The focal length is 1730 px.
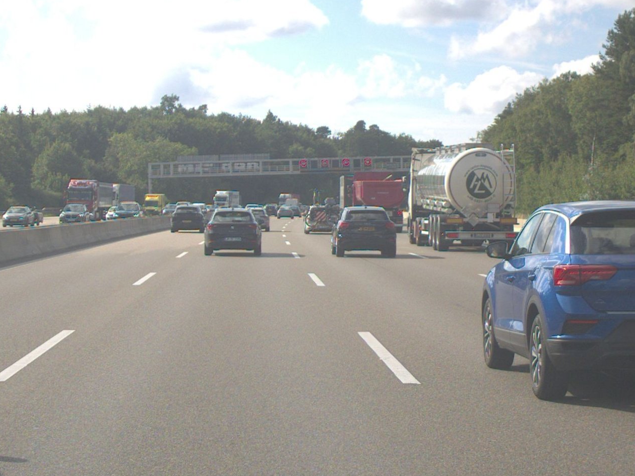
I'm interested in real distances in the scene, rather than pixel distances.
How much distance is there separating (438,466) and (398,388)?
418 centimetres

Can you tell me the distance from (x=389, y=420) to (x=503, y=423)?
0.81m

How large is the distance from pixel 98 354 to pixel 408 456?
741cm

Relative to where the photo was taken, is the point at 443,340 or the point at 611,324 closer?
the point at 611,324

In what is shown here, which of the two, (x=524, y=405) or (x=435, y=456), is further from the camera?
(x=524, y=405)

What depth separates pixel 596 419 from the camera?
11821 mm

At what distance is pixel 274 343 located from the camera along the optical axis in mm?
19046

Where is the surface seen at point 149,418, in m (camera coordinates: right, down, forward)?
(-1.20, 1.28, 12.30)

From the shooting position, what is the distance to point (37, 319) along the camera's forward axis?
22588mm

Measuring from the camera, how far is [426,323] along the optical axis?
22.2 metres

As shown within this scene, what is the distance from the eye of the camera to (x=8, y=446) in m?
10.8

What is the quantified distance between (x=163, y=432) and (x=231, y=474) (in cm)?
182

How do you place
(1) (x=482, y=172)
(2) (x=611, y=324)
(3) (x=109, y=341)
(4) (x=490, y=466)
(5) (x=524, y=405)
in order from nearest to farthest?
1. (4) (x=490, y=466)
2. (2) (x=611, y=324)
3. (5) (x=524, y=405)
4. (3) (x=109, y=341)
5. (1) (x=482, y=172)

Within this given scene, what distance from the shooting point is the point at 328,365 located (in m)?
16.5

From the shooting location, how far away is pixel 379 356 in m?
17.3

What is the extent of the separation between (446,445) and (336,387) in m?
3.28

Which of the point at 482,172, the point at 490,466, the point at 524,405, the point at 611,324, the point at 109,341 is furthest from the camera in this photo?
the point at 482,172

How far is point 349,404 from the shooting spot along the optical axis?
13.3 m

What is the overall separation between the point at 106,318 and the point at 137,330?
221cm

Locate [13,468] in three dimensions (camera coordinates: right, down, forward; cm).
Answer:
(-176, 133, 995)

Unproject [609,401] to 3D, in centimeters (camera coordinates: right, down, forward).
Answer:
(199, 110, 1184)

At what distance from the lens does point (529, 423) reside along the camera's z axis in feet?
40.1

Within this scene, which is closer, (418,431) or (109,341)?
(418,431)
